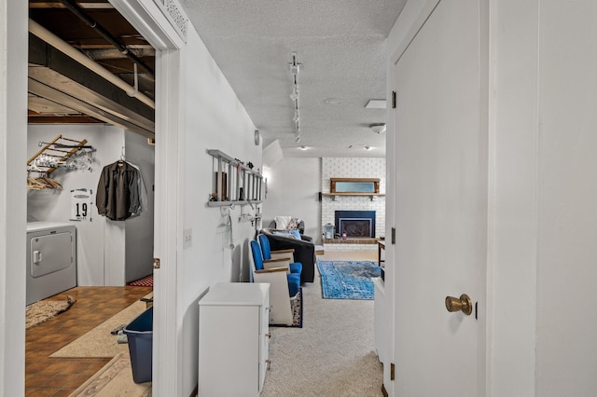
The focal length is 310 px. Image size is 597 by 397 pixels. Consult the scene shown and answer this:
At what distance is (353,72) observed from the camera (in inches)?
107

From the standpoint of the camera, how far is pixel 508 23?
0.85m

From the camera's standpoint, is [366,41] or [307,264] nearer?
[366,41]

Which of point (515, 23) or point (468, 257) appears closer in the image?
point (515, 23)

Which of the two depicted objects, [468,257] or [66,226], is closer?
[468,257]

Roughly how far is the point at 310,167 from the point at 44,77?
655cm

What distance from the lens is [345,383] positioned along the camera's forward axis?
2.15 metres

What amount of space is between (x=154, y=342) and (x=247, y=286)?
28.8 inches

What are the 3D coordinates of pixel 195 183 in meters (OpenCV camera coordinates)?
(-0.69, -0.10, 2.04)

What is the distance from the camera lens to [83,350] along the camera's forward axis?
2502mm

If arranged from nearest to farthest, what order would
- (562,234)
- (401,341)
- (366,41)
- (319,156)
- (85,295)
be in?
(562,234)
(401,341)
(366,41)
(85,295)
(319,156)

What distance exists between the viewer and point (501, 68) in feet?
2.88

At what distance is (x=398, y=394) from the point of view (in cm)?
171

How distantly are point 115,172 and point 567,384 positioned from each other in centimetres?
458

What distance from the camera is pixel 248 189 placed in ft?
13.7

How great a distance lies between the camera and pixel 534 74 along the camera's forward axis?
763 millimetres

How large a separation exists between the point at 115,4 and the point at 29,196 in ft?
13.8

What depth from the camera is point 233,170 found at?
3.24m

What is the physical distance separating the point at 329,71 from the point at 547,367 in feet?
8.24

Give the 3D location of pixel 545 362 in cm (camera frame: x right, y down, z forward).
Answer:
(60, 40, 75)

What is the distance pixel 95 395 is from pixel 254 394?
3.32 ft

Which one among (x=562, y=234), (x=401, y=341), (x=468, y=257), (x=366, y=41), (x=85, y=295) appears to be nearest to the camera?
(x=562, y=234)

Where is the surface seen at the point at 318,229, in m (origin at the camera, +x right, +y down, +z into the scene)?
(0.55, 0.85, 8.34)
